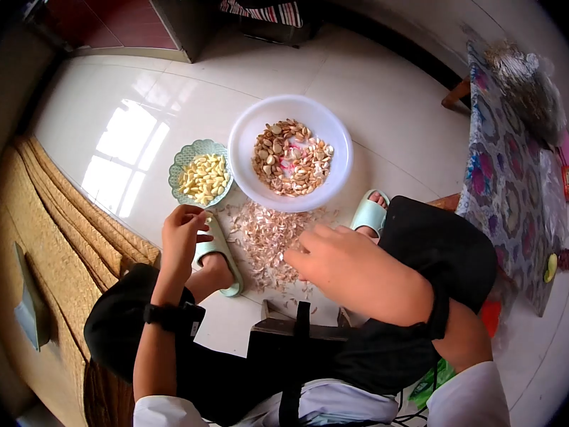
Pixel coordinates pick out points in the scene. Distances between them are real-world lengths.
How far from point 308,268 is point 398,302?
0.286ft

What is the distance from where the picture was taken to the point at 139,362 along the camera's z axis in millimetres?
180

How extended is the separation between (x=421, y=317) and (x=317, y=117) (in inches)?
22.44

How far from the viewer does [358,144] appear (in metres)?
0.65

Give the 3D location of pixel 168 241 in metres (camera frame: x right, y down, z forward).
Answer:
(-0.154, 0.036, 0.258)

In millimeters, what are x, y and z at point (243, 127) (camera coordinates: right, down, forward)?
(-112, -239, 565)

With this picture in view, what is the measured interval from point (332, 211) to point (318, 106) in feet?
1.02

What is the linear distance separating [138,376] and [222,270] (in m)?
0.39

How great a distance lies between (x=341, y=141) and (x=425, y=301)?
20.41 inches

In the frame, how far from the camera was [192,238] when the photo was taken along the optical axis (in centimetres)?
27.5

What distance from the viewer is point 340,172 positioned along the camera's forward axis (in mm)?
586

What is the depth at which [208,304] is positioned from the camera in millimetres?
616

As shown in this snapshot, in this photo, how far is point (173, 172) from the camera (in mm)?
606

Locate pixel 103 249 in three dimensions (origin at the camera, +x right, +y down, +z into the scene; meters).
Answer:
(-0.599, 0.113, 0.533)

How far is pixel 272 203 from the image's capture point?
609 millimetres

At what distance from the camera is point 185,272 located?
0.845 ft

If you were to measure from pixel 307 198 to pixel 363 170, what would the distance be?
20.5cm

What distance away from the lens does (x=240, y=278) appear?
610 mm
